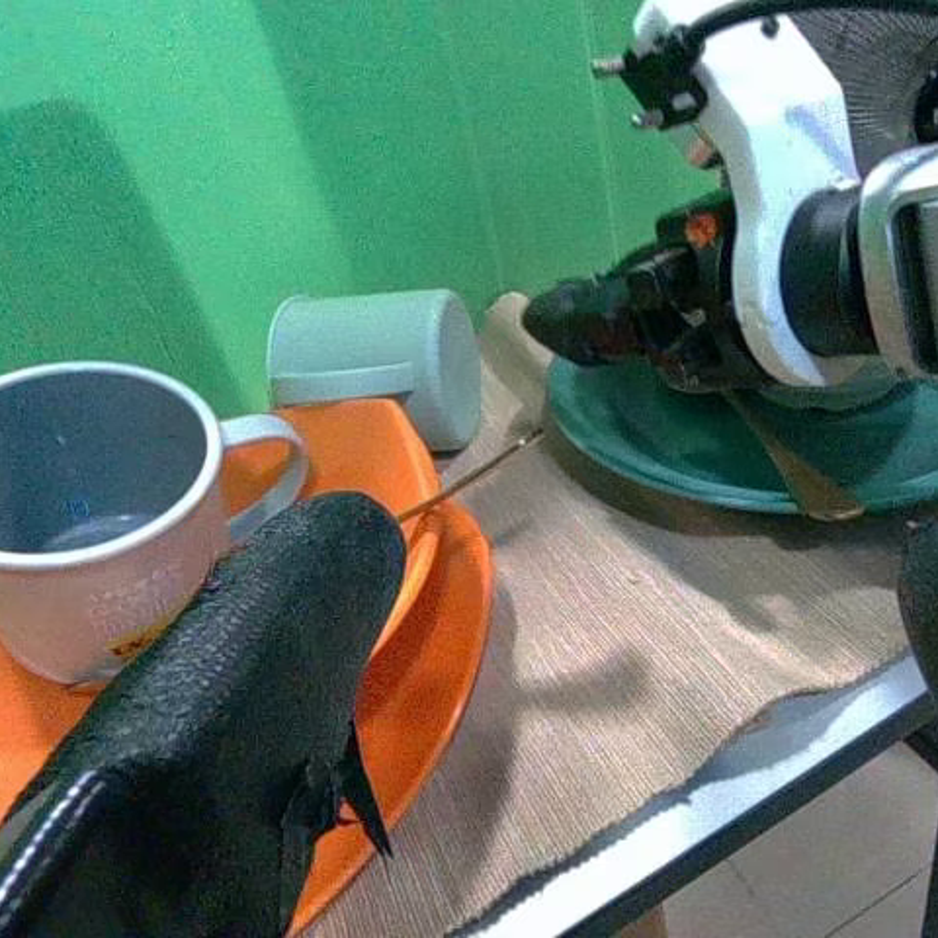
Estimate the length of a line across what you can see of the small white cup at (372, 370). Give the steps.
Actual size ≈ 9.7 cm
Opposite edges: (268, 370), (479, 370)
Size in the image = 479 - 268 = 211 px
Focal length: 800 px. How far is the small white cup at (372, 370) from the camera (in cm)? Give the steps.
Depth = focal length · actual size / size in the image = 800 · 9.7 / 211 = 36.8 cm
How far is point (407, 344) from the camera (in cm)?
33.6
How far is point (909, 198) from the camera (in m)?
0.179
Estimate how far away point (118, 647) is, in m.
0.245
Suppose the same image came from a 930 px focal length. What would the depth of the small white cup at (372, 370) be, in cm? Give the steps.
Depth = focal length · actual size / size in the image = 930 · 9.7 / 211 = 42.8 cm
